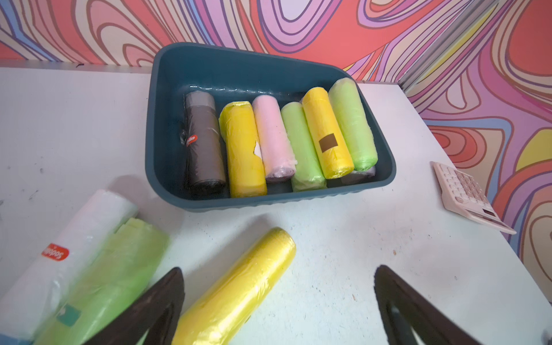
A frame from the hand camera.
**Wiping the photo from its right edge toward its left edge, which gets reached sooner, the white roll seen at [68, 239] or the grey roll seen at [205, 143]?**
The grey roll.

**If the white roll seen at [68, 239] is towed to the right on screen, is it being pulled toward the grey roll seen at [205, 143]?**
Yes.

